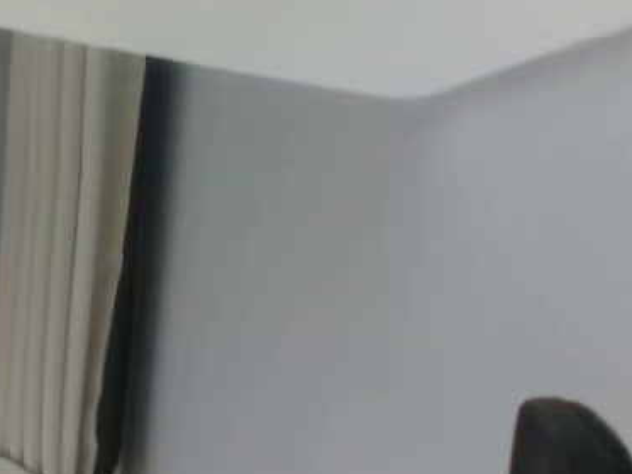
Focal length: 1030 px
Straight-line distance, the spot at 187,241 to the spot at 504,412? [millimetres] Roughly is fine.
584mm
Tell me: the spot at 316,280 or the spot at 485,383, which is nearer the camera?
the spot at 485,383
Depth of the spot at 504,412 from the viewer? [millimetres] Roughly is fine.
623mm
